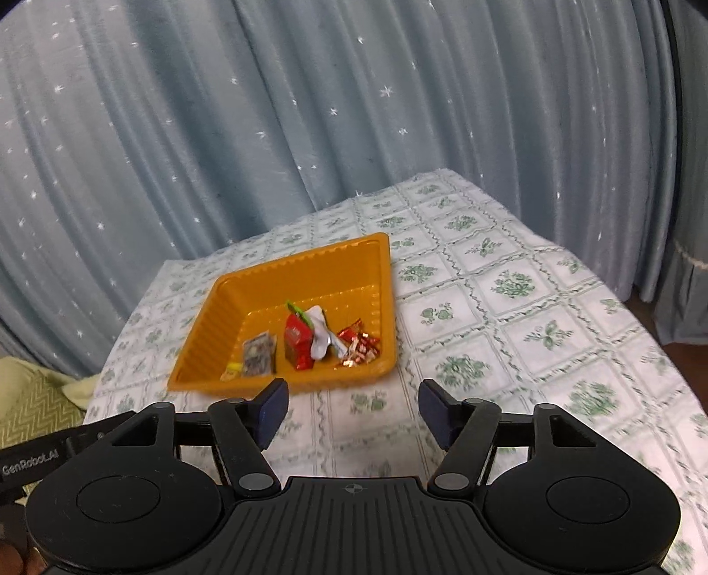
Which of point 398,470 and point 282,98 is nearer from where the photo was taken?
point 398,470

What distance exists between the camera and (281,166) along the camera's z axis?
28.04 inches

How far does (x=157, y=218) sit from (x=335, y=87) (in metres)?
0.55

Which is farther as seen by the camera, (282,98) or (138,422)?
(282,98)

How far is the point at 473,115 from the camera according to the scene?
743 millimetres

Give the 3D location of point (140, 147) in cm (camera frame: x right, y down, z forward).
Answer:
(-52.4, -35.4, 65.0)

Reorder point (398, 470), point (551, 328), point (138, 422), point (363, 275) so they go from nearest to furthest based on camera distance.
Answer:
point (138, 422) < point (398, 470) < point (551, 328) < point (363, 275)

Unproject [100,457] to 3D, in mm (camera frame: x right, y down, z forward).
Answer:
(-56, 36, 50)

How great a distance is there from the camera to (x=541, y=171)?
30.36 inches

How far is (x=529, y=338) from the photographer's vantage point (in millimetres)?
310

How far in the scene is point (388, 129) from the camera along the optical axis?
706mm

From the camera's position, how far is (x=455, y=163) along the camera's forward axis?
2.577ft

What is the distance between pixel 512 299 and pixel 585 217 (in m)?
0.92

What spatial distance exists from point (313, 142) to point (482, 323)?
0.57 metres

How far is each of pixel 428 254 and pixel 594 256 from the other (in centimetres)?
100.1

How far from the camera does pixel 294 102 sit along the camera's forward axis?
636mm

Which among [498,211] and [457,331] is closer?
[457,331]

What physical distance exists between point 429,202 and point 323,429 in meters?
0.46

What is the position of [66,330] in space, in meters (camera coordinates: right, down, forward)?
(-1.062, 0.141, 0.883)

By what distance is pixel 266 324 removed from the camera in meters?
0.47

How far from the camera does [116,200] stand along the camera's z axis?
697mm

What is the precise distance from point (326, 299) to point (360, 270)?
6.4cm

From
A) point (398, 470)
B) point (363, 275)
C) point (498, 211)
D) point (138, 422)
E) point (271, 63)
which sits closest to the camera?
point (138, 422)
